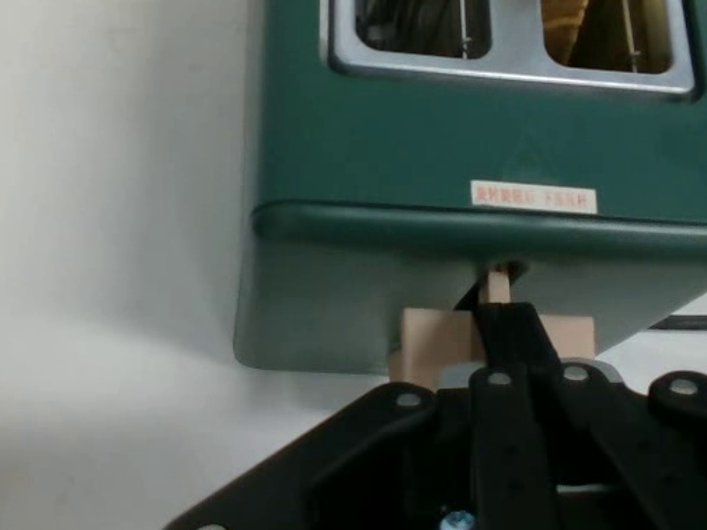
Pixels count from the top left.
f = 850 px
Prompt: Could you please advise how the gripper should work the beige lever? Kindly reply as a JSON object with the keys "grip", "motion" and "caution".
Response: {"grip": "close the jaws around the lever or rest them on top of it", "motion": "push straight down along the slot with steady, gentle force", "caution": "avoid twisting the lever sideways or shoving the appliance"}

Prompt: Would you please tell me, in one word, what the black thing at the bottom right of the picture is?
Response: Gripper

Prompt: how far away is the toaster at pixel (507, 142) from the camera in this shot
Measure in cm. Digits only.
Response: 19.1

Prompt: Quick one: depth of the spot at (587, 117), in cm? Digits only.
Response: 19.8

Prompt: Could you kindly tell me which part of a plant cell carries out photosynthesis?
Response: The chloroplast

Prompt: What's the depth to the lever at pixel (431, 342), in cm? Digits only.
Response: 20.4

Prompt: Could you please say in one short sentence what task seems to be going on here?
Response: A gripper seems to be operating the lever on a toaster.

